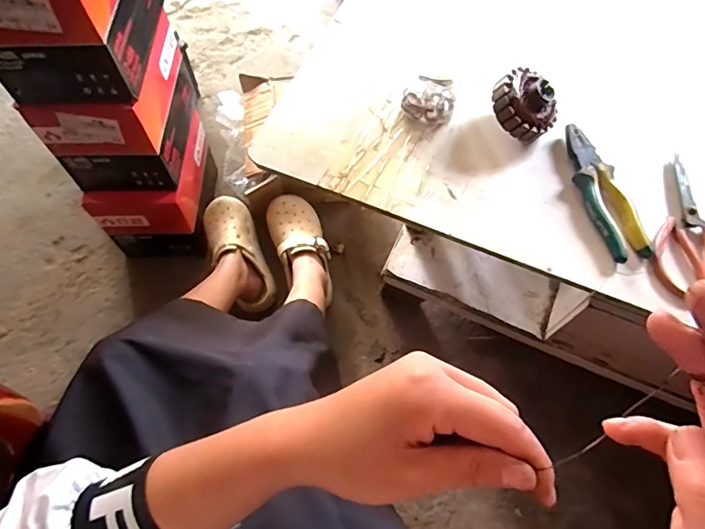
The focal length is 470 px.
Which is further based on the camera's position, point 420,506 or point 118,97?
point 420,506

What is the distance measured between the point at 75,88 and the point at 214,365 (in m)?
0.456

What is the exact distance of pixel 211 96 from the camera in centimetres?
125.2

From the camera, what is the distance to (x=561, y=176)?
60.5 centimetres

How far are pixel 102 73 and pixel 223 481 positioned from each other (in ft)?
2.048

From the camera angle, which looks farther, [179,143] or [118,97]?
[179,143]

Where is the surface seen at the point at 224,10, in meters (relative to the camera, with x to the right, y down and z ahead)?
(-0.362, -0.719, 1.371)

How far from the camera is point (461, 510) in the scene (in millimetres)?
823

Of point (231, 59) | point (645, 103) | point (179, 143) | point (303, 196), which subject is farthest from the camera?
point (231, 59)

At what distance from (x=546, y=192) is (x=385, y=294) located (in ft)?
1.526

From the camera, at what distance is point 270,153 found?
62.4cm

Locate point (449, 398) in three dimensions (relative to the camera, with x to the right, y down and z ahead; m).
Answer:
(0.045, 0.062, 0.218)

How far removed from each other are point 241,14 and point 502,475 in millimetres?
1477

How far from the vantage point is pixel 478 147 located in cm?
62.4

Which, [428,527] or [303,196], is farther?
[303,196]

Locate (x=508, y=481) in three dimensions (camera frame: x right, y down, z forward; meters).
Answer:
(0.073, 0.101, 0.217)

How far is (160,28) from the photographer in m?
0.798

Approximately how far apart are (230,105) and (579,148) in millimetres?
783

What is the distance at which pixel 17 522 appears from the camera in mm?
272

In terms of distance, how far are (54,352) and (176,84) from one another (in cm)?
58.6

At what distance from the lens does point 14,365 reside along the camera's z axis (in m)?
0.929

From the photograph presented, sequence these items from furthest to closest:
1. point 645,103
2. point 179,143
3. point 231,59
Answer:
point 231,59
point 179,143
point 645,103

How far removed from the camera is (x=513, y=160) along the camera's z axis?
2.024ft
